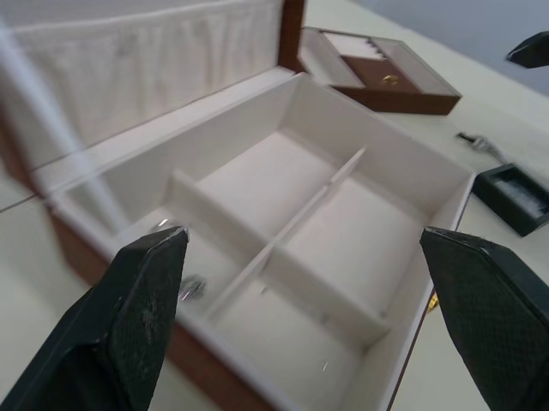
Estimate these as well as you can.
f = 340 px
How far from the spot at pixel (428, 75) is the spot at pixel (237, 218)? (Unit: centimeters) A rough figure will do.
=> My estimate is 39 centimeters.
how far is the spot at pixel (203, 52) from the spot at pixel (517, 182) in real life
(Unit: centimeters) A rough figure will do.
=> Roughly 34 centimeters in a straight line.
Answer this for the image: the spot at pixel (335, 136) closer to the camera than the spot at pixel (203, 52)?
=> Nope.
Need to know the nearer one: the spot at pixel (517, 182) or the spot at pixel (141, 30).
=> The spot at pixel (141, 30) is closer to the camera.
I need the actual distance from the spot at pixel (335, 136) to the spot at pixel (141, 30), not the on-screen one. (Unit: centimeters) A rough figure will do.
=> Somewhere around 17 centimeters.
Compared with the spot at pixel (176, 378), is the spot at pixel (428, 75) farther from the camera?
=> Yep.
